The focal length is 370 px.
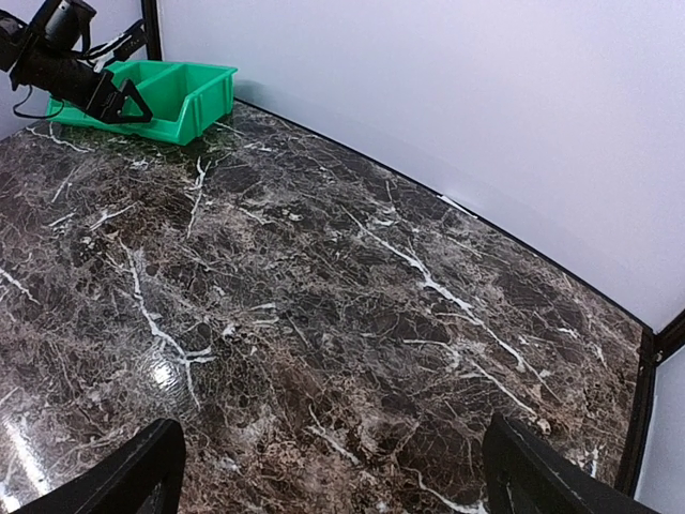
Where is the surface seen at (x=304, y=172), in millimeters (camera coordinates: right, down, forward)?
(-38, -115, 490)

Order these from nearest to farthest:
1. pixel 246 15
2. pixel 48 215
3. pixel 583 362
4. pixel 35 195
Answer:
pixel 583 362 < pixel 48 215 < pixel 35 195 < pixel 246 15

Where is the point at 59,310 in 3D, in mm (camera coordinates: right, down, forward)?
(-281, 54, 303)

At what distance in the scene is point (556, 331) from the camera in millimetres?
347

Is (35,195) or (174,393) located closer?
(174,393)

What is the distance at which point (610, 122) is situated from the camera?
0.312 metres

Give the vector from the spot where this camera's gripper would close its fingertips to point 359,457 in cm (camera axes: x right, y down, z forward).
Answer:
(2.0, 10.0, 15.7)

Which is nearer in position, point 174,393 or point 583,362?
point 174,393

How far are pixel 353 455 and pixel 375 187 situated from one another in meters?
0.337

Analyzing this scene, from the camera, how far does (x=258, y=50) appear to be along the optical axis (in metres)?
0.582

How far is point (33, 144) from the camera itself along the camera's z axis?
0.514m

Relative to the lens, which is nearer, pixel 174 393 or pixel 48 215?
pixel 174 393

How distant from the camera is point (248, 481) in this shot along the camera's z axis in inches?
9.06

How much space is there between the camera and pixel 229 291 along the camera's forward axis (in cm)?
34.5

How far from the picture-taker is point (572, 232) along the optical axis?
41.5 centimetres

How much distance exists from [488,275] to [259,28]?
0.546 m

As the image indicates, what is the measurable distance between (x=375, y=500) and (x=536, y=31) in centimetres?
48.1

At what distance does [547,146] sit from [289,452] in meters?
0.428

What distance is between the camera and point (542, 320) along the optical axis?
1.166ft

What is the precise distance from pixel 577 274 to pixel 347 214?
1.091ft

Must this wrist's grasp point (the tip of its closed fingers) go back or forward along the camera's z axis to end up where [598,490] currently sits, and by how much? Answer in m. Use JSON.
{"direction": "back", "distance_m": 0.044}

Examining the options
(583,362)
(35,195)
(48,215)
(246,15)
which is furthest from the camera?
(246,15)

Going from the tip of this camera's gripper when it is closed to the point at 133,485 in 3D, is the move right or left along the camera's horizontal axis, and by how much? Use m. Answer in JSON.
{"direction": "left", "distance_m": 0.046}

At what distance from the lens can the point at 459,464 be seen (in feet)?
0.821

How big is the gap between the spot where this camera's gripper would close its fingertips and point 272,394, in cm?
20.2

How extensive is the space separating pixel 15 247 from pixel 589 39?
2.360ft

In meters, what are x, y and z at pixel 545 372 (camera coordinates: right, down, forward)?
(0.212, 0.114, 0.312)
